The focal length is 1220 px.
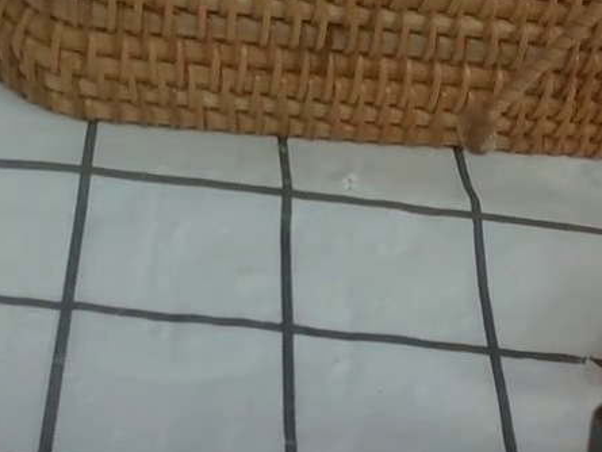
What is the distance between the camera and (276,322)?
0.852 ft

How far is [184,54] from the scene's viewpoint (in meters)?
0.281

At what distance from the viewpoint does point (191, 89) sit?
28.7 centimetres

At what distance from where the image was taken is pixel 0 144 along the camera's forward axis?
11.06 inches

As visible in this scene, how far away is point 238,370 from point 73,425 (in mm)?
36

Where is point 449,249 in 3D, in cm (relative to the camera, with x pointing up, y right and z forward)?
(-0.6, 3.5, 28.6)

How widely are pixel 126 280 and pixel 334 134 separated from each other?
0.071 metres

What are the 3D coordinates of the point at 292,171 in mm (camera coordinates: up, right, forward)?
(13, -2, 294)

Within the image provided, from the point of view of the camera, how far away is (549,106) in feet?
0.999

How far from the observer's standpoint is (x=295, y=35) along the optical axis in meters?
0.280

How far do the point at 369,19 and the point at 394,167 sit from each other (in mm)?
41

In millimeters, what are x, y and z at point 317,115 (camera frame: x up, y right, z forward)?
(27, 4, 297)

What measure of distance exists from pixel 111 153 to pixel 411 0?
78mm

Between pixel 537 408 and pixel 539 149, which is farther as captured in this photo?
pixel 539 149

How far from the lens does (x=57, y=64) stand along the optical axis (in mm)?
281

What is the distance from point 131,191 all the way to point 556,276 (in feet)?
0.331

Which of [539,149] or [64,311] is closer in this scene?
[64,311]

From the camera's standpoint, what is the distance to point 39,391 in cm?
23.6

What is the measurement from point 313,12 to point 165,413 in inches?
3.84

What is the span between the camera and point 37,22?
0.275 meters
